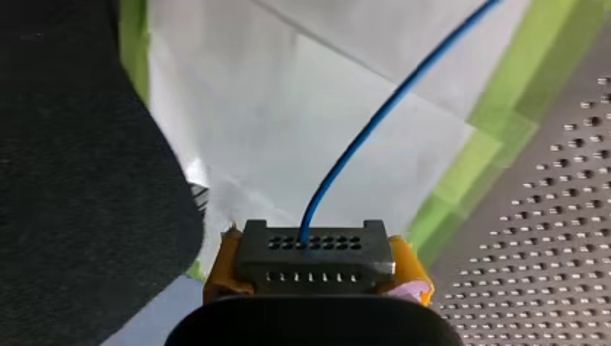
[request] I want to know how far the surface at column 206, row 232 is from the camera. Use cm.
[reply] It's about 67.8 centimeters away.
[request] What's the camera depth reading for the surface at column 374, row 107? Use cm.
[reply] About 42.5 centimeters from the camera.
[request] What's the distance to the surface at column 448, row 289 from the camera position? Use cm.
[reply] I'd estimate 47.5 centimeters.
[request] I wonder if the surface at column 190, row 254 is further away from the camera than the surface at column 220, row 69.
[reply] yes
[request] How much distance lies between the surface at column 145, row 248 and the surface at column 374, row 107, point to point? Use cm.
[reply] Roughly 36.4 centimeters in a straight line.
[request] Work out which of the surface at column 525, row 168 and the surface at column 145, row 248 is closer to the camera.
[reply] Closer: the surface at column 525, row 168
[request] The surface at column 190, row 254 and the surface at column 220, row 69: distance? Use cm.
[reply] They're about 29.5 centimeters apart.
